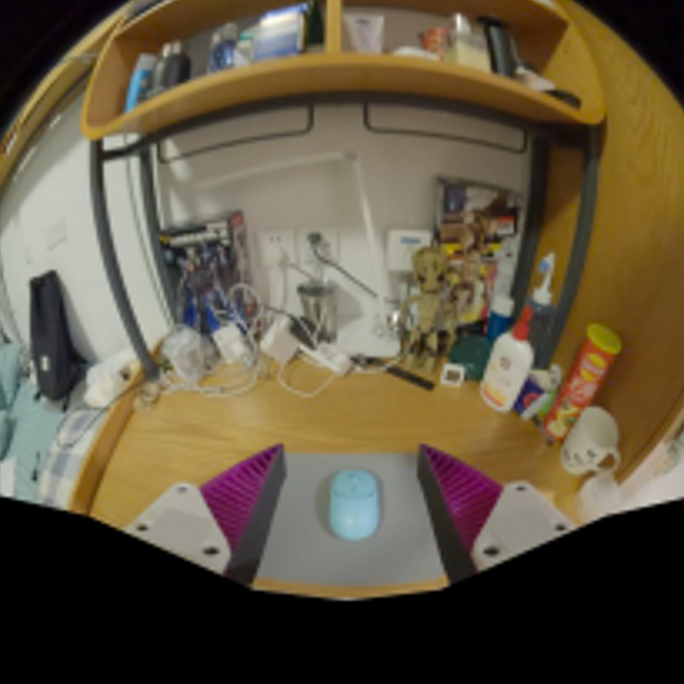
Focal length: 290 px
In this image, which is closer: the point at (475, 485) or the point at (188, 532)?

The point at (188, 532).

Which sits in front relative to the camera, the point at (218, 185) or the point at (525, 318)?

The point at (525, 318).

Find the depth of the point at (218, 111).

About 33.2 centimetres.

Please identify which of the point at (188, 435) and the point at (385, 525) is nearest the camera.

The point at (385, 525).

